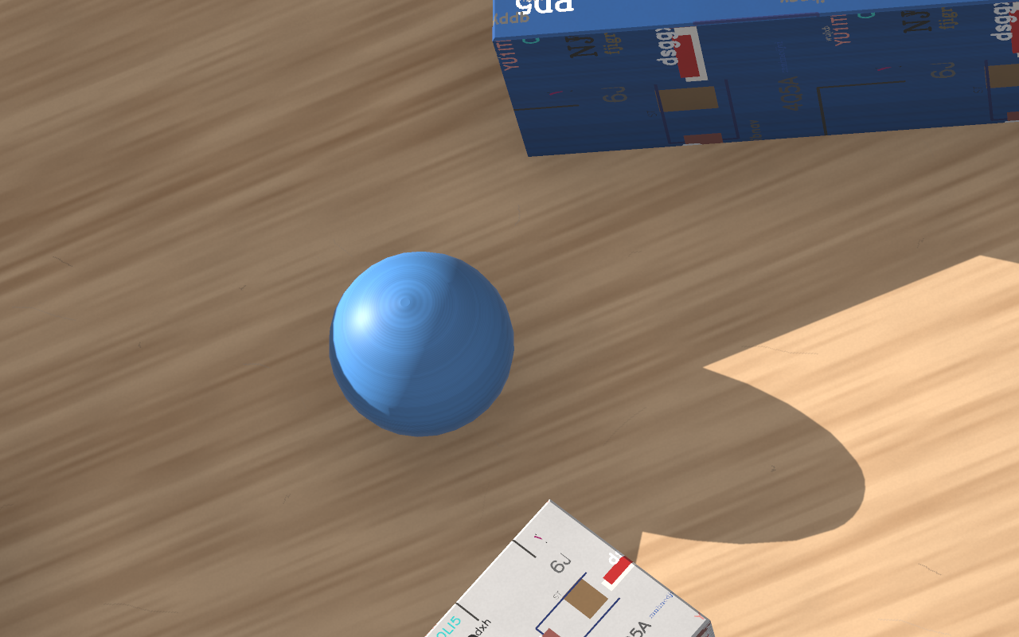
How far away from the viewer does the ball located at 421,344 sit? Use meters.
1.24 meters.
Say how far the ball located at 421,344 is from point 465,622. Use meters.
0.10 meters.
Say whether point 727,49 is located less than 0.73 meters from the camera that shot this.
Nope.
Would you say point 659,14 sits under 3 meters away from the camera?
Yep.
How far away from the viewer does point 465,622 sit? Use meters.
1.17 meters.
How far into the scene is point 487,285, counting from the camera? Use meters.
1.26 meters.
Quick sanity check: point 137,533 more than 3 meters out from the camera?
Nope.
